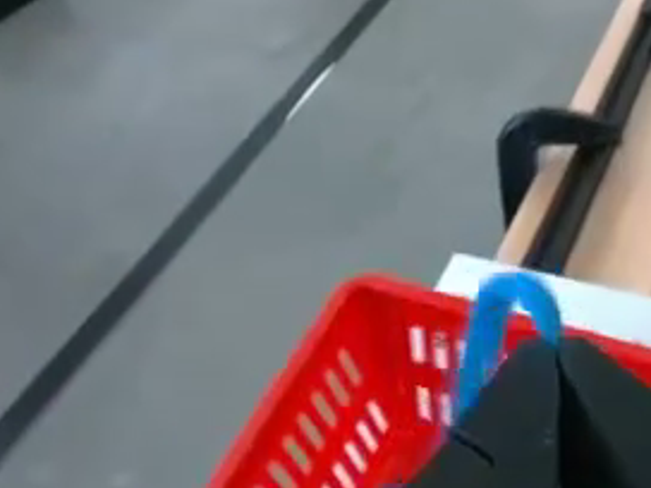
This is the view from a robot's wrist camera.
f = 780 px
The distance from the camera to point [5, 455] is 161.4 cm.
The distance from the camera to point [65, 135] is 236.0 cm.
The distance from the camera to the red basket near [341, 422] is 22.0 cm.
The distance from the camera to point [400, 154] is 192.5 cm.
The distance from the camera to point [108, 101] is 243.4 cm.
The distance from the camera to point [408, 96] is 208.4 cm.
